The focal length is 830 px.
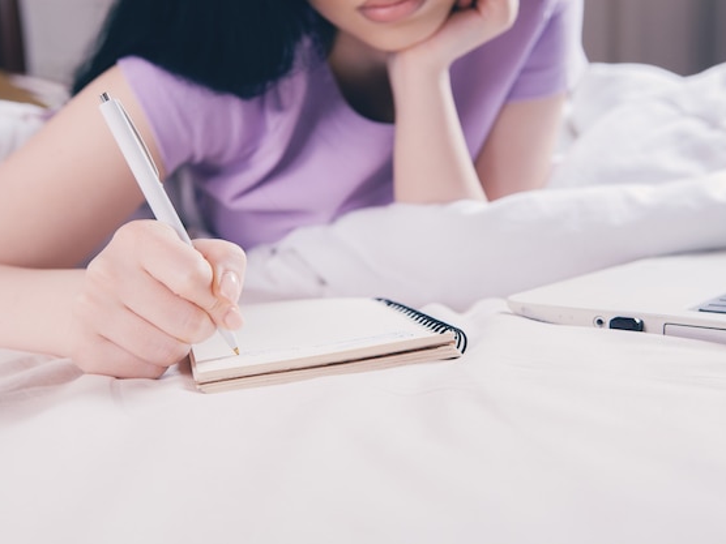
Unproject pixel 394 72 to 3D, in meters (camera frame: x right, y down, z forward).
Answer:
(0.04, -0.24, 1.01)

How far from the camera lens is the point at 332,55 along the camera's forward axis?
105cm

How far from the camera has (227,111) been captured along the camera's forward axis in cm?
92

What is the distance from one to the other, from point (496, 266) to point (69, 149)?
0.42m

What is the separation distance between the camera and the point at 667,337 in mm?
545

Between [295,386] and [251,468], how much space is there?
0.41 ft

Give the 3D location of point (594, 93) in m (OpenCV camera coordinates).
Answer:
(0.36, -0.28, 1.30)

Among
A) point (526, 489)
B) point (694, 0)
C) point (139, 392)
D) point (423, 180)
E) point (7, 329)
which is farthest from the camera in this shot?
point (694, 0)

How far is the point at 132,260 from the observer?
501 millimetres

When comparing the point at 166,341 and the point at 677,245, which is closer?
the point at 166,341

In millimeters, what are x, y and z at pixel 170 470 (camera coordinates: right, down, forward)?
(-87, 89, 375)

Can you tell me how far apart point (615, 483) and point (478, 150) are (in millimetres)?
935

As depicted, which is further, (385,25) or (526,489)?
(385,25)

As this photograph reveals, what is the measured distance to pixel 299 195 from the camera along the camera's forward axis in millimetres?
1007

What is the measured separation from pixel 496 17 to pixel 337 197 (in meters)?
0.29

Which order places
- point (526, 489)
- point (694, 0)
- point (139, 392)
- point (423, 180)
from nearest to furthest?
point (526, 489), point (139, 392), point (423, 180), point (694, 0)

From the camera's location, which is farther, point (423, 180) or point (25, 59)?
point (25, 59)

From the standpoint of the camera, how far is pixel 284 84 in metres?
0.96

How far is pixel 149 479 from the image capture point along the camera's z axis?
37cm

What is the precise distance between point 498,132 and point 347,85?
0.26 metres

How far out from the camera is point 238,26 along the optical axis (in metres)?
0.91

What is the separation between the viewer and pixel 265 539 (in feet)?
1.03

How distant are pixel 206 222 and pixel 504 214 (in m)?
0.46
